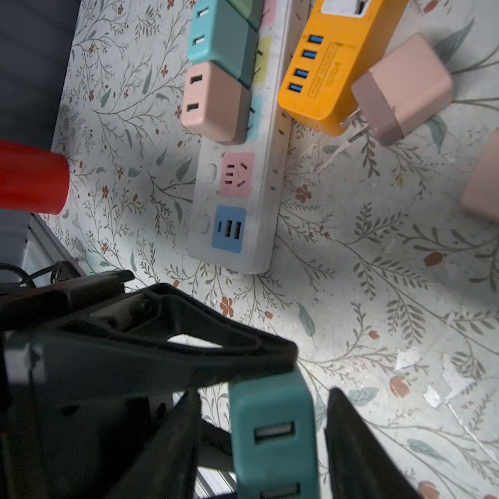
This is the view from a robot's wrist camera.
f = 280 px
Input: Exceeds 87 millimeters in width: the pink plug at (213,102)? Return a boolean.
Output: false
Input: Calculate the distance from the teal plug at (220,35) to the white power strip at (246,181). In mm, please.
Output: That's roughly 94 millimeters.
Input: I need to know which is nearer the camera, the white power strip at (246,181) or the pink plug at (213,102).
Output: The pink plug, I think.
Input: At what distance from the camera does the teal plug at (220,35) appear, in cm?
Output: I'd estimate 19.2 centimeters.
